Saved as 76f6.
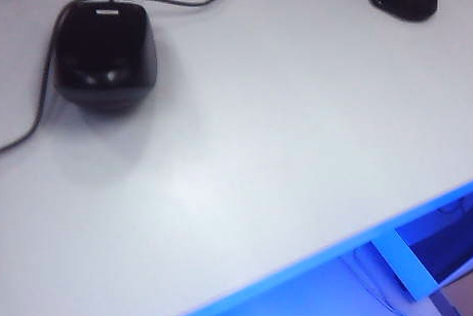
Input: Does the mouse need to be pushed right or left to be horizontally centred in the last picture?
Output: Right.
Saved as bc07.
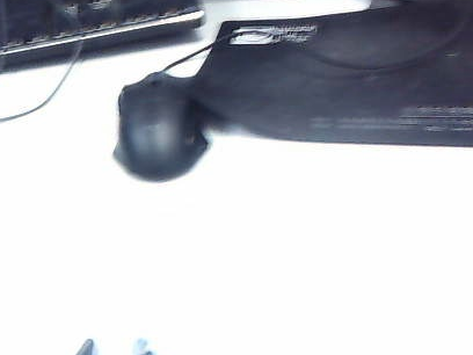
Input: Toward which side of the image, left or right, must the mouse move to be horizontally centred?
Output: Right.
